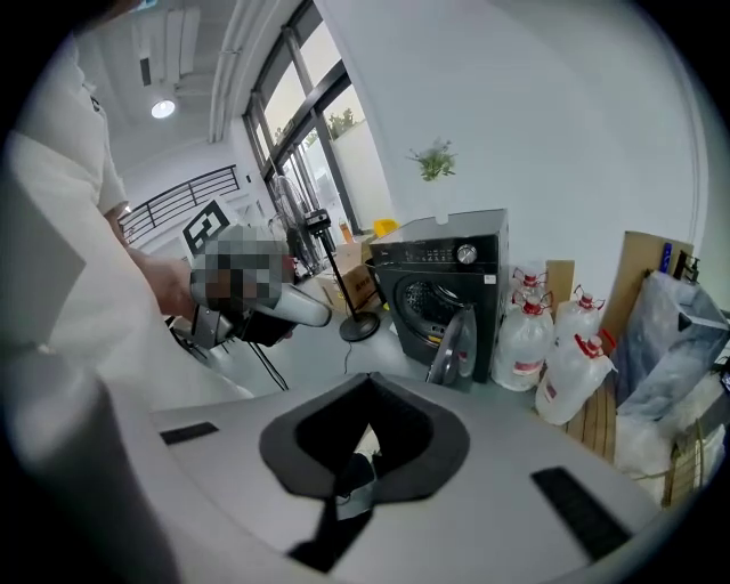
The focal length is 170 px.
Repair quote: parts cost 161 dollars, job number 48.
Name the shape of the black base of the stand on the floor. A round, flat disc
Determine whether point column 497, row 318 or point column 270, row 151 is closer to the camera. Point column 497, row 318.
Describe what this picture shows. A fisheye view of a bright white room with a dark front-loading washing machine, clear plastic jugs beside it, and a person in white on the left holding a device.
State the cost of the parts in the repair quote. The parts cost 161 dollars.
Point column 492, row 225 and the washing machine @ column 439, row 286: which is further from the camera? The washing machine @ column 439, row 286 is farther.
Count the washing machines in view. There is one washing machine.
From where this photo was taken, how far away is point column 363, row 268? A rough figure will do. About 1830mm from the camera.
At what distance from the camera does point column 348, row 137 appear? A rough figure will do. Its depth is about 1622mm.
